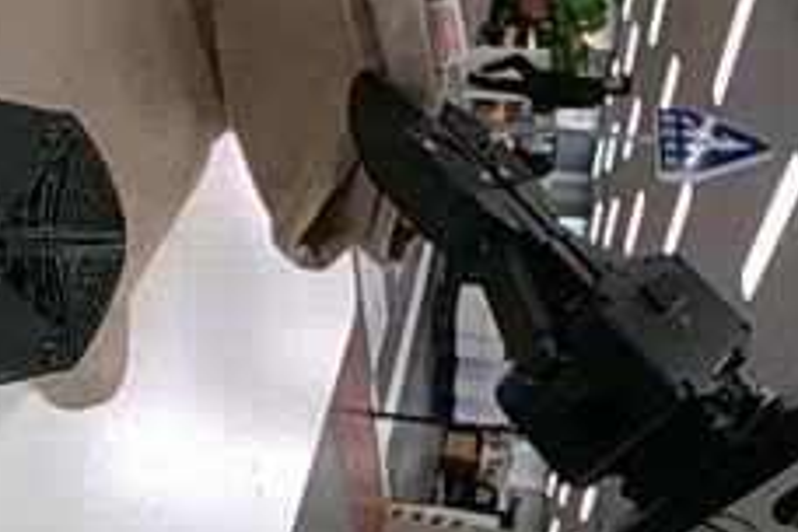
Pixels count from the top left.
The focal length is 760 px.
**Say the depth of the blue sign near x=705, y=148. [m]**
3.255

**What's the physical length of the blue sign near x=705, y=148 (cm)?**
47.8

